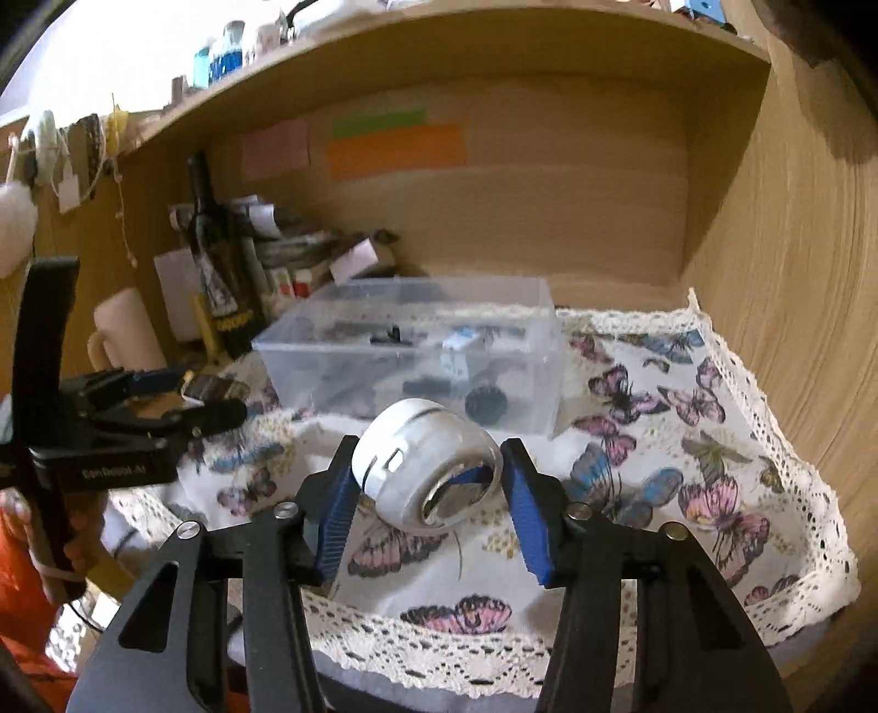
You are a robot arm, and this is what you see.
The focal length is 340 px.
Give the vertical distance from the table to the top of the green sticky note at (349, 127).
approx. 28.2 cm
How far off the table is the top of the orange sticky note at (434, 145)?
approx. 24.3 cm
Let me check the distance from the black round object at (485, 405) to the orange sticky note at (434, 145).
approx. 35.4 cm
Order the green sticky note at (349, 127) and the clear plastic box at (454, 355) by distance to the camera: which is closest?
the clear plastic box
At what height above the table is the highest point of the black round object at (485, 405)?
approx. 3.9 cm
